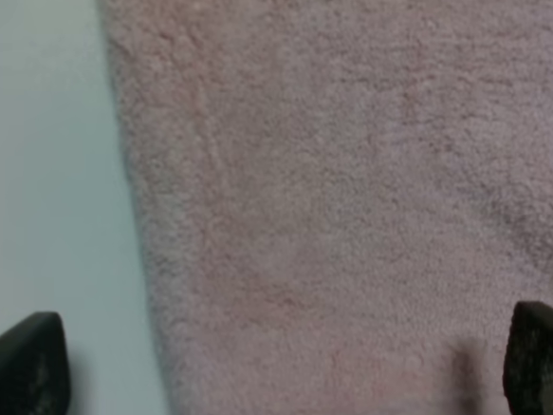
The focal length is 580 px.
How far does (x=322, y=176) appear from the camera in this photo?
5.51 inches

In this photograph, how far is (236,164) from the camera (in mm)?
134

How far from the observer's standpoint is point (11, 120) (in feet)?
0.464

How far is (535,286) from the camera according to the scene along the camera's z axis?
0.144 m

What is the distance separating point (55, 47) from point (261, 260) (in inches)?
2.85

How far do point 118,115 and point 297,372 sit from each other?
7.3cm

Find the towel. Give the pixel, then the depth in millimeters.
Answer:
(342, 192), 141 millimeters

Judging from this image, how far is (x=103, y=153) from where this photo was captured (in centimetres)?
14.5

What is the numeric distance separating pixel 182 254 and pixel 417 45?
0.075 meters

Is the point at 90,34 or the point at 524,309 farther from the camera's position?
the point at 90,34

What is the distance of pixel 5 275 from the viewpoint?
143 millimetres

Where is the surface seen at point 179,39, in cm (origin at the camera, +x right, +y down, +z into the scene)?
(-2.2, -3.8, 13.0)

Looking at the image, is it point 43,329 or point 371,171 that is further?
point 371,171

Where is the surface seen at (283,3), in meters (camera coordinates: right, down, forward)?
(0.002, -0.048, 0.136)

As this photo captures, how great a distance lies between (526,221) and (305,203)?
0.054m

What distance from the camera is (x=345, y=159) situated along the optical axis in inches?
5.54

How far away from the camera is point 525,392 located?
107 mm
